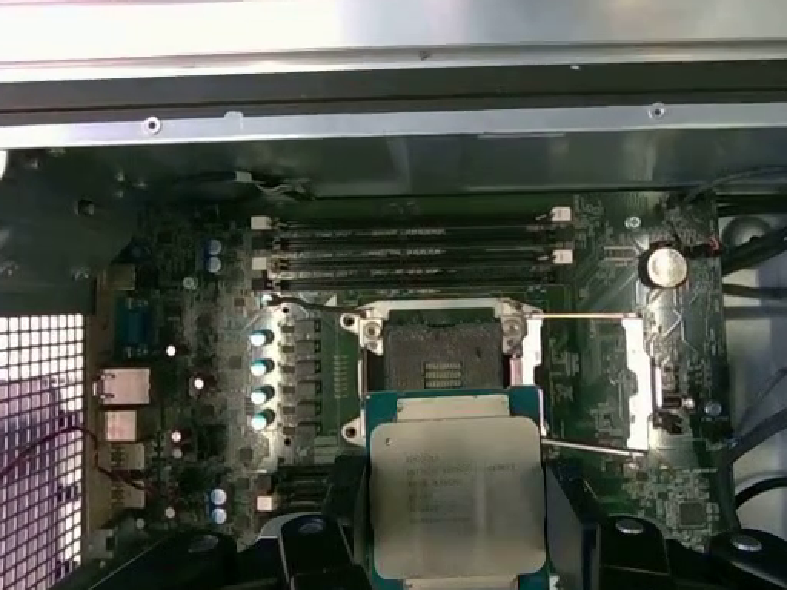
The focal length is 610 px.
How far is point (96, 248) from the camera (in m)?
0.248
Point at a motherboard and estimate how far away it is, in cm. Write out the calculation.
Pixel: (265, 317)
Edges: (105, 366), (726, 370)
Apparent size = sqrt((726 - 105)^2 + (370 - 366)^2) = 621 px
Real size: about 30.2 cm
Depth = focal length * real size / apparent size = 610 * 30.2 / 621 = 29.7 cm
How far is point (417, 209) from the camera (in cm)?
31.3
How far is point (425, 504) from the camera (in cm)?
15.1
